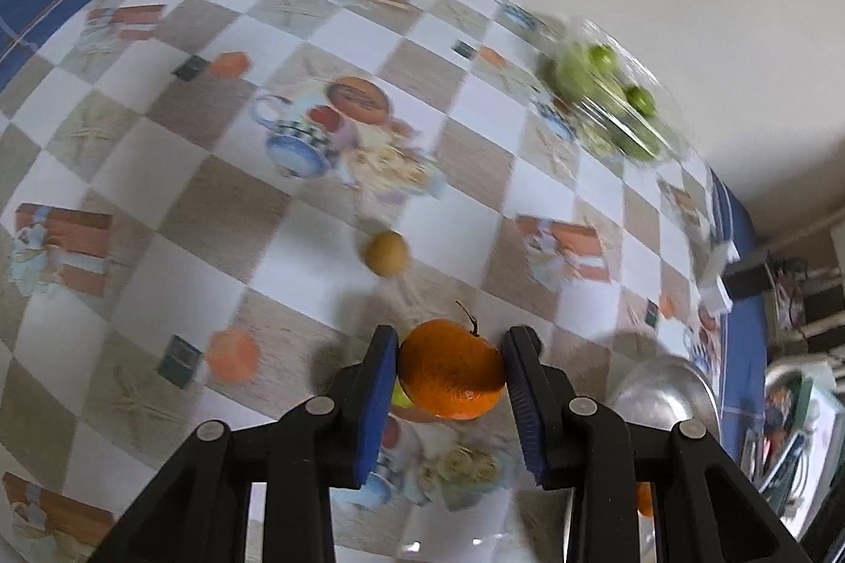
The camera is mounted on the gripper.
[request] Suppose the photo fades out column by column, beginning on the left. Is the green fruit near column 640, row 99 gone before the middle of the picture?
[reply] no
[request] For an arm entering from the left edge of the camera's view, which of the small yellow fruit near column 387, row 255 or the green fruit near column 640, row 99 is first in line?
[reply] the small yellow fruit
